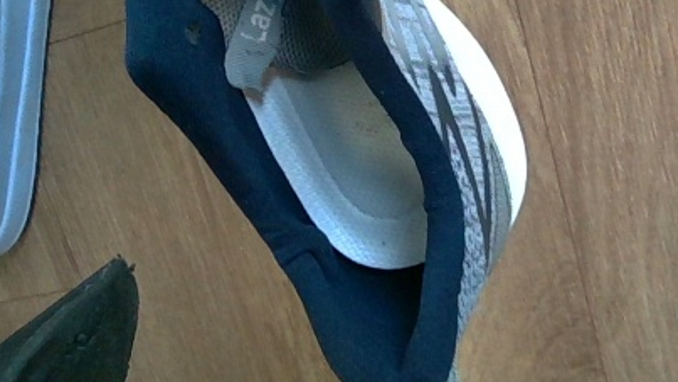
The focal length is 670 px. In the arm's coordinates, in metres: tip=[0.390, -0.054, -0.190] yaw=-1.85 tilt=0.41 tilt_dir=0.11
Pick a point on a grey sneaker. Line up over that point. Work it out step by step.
Grey sneaker: at (360, 66)
Going straight down, the gripper lands at: (417, 197)
Error right in the image ≈ -0.013 m
Error up in the image ≈ 0.031 m
Image right, in the arm's axes = (cos(yaw), sin(yaw)) = (cos(-1.85), sin(-1.85)) = (-0.276, -0.961)
Image up, in the arm's axes = (-sin(yaw), cos(yaw)) = (0.961, -0.276)
Move = error right · image right + error up · image up = -0.013 · (-0.276, -0.961) + 0.031 · (0.961, -0.276) = (0.033, 0.004) m
Goal = tip + move = (0.390, -0.054) + (0.033, 0.004) = (0.423, -0.050) m
Length of the move = √(0.033² + 0.004²) = 0.033 m
Lined up to begin with (within 0.02 m)? 0.033 ≥ 0.02, so no
